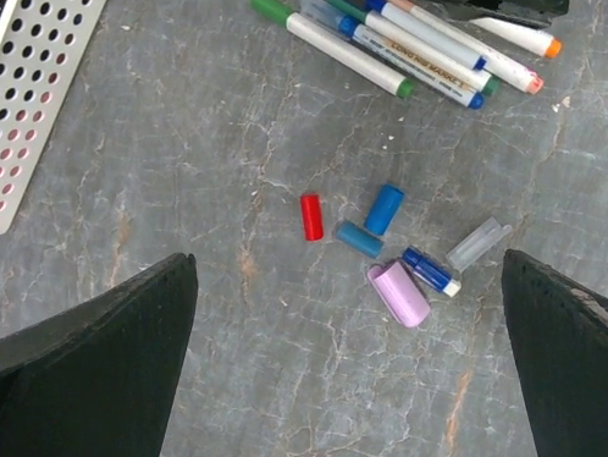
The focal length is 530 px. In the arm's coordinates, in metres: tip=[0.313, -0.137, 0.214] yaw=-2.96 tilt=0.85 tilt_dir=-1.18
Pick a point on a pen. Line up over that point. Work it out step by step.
Pen: pixel (267, 4)
Where the gripper would land: (421, 207)
Gap right in the picture ≈ -0.099 m
Gap up in the picture ≈ 0.133 m
Picture right, in the arm's axes = (cos(yaw), sin(yaw)) = (cos(-2.96), sin(-2.96)) = (-0.984, -0.181)
Picture up, in the arm's axes = (-sin(yaw), cos(yaw)) = (0.181, -0.984)
Move = gap right * picture right + gap up * picture up = -0.099 * (-0.984, -0.181) + 0.133 * (0.181, -0.984) = (0.121, -0.113) m
New position = tip + move = (0.313, -0.137) + (0.121, -0.113) = (0.434, -0.250) m
Length of the move = sqrt(0.121^2 + (-0.113)^2) = 0.166 m
Lined up before moving (within 0.02 m)? 0.166 >= 0.02, so no
